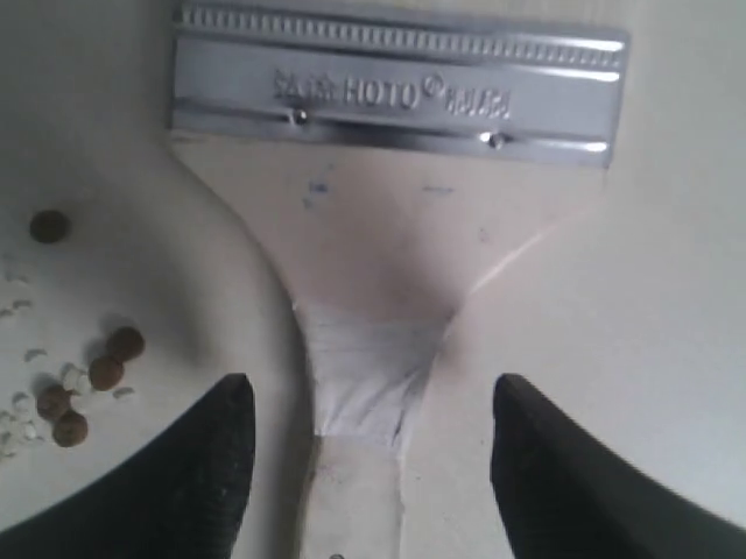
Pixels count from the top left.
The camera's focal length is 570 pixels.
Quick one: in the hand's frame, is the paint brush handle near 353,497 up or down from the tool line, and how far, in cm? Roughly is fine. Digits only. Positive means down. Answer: 3
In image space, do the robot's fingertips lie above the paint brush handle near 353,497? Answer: yes
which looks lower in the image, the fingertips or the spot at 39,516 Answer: the spot at 39,516
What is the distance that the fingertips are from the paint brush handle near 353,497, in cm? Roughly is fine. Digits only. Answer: 3
